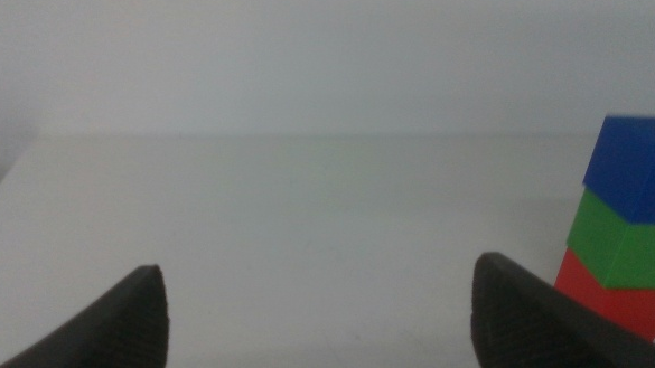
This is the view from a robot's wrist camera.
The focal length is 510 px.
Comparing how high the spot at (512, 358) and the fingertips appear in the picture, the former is lower.
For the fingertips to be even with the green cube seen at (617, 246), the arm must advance 17 centimetres.
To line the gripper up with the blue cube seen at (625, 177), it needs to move 18 centimetres right.
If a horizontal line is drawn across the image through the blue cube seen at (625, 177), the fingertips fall below it.
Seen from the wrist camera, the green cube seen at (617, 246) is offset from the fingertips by 18 centimetres right.
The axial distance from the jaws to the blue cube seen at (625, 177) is 18 centimetres.
